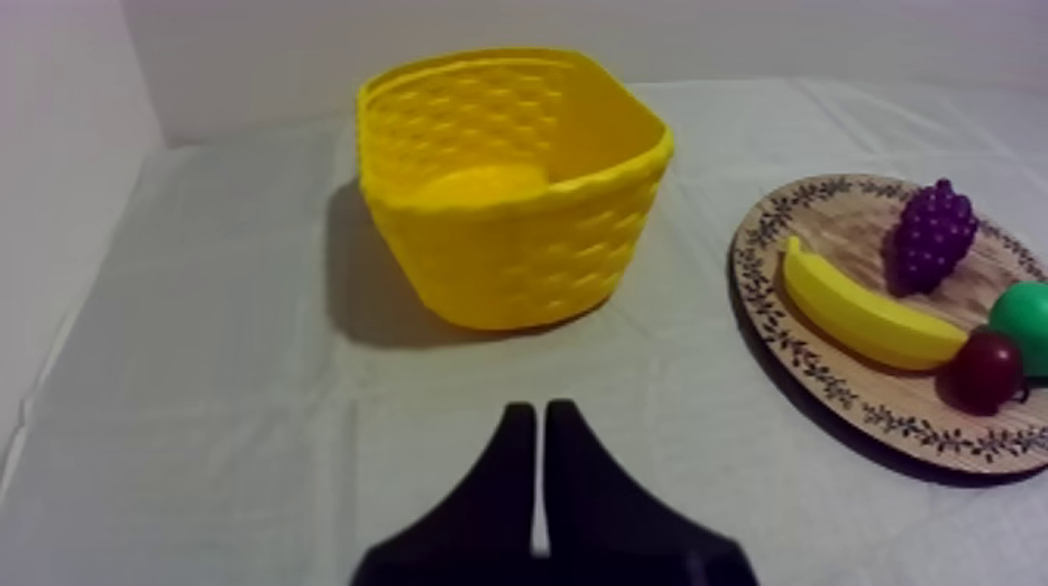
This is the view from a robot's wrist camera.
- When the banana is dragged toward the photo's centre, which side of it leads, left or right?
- left
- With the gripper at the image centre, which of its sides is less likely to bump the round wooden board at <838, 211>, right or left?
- left
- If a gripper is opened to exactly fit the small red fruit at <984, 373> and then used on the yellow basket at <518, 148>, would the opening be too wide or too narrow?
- too narrow
